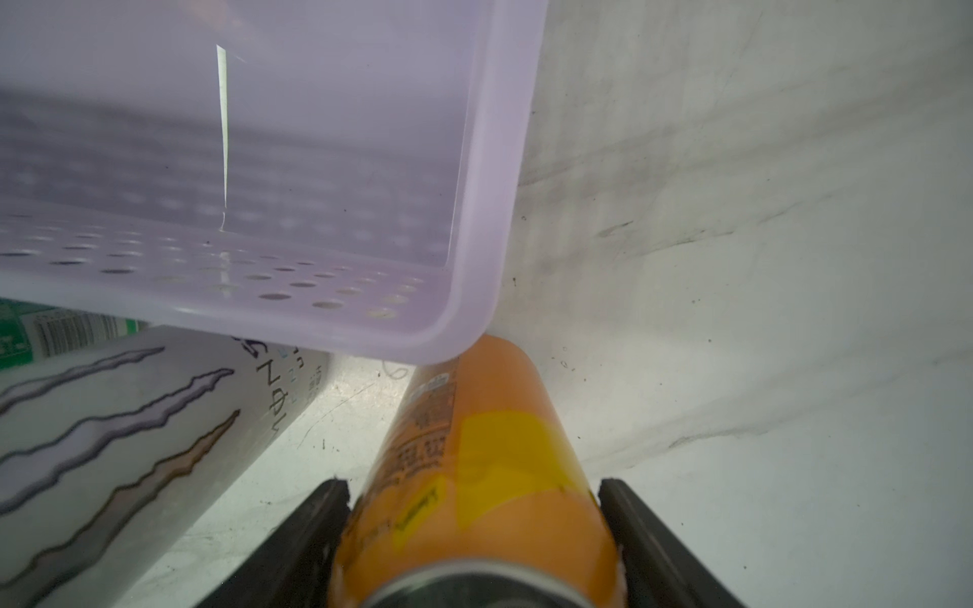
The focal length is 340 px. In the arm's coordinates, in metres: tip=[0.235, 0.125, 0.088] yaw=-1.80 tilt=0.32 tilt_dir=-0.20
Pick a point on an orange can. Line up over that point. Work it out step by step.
Orange can: pixel (490, 462)
Spot straight below the gripper: (477, 389)
Error right in the picture: about 0.003 m
Error up in the picture: about 0.021 m (measured parallel to the ground, though from here the point appears below the landing spot)
Picture right, in the arm's axes = (cos(yaw), sin(yaw)) = (cos(-1.80), sin(-1.80)) = (-0.227, -0.974)
Picture up, in the arm's axes = (-sin(yaw), cos(yaw)) = (0.974, -0.227)
Move = error right * picture right + error up * picture up = 0.003 * (-0.227, -0.974) + 0.021 * (0.974, -0.227) = (0.020, -0.008) m
Target = tip + move = (0.235, 0.125) + (0.020, -0.008) = (0.255, 0.117) m
Length of the move = sqrt(0.020^2 + (-0.008)^2) = 0.022 m
Lined up before moving (within 0.02 m)? 0.022 >= 0.02, so no
